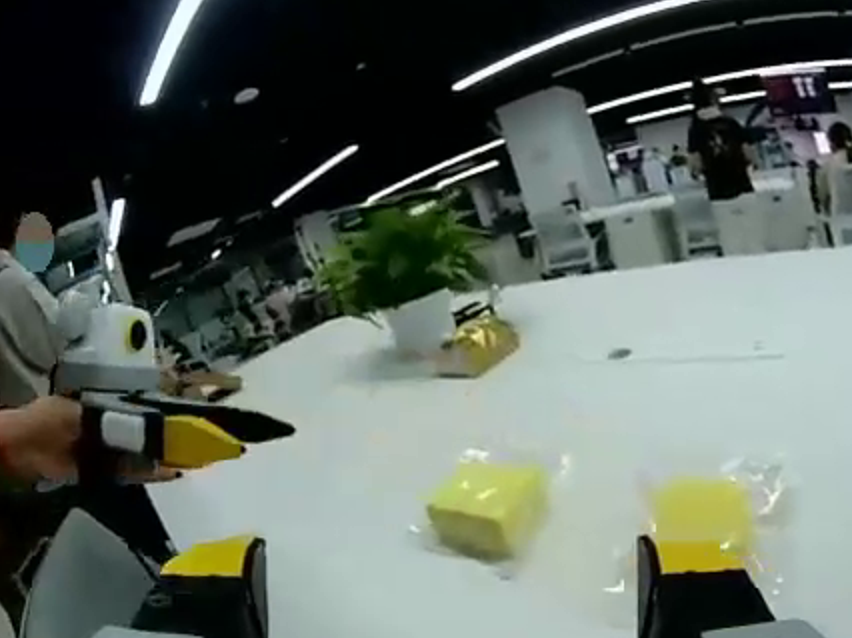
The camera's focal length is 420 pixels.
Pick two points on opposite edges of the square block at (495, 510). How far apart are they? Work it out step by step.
Real size ≈ 10.3 cm
Endpoints: (426, 507), (544, 513)
Size in pixels = √((544 - 426)² + (513 - 507)²) = 118 px
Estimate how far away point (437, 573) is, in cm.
32.2
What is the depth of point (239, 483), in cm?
61.0
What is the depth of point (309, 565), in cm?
37.4
